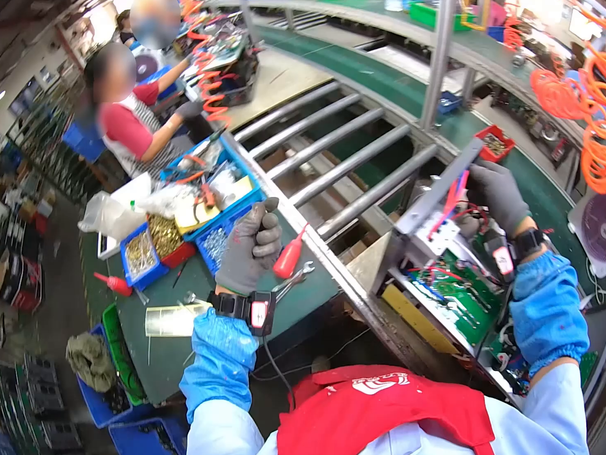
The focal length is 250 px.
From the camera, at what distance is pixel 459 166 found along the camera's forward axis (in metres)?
0.324

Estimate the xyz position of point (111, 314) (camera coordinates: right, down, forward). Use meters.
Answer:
(-1.043, 0.473, 1.026)

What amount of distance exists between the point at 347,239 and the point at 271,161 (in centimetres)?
58.0

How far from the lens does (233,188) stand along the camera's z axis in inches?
29.09

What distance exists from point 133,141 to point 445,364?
137.6 cm

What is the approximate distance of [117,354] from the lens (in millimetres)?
963

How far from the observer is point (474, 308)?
340 mm

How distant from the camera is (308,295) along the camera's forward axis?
0.656m

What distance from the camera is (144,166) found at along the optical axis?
3.447ft

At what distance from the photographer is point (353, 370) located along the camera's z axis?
0.454 m

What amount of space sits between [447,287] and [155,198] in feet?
2.763

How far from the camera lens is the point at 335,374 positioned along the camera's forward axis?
437 millimetres

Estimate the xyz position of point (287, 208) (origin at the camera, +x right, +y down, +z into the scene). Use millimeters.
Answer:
(-48, -60, 801)

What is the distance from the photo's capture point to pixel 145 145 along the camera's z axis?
3.028ft

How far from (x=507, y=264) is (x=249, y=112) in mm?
1202

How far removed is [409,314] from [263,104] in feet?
3.632

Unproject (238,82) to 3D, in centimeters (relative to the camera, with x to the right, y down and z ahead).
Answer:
(-31.1, -69.8, 104.8)

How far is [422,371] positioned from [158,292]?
817 millimetres
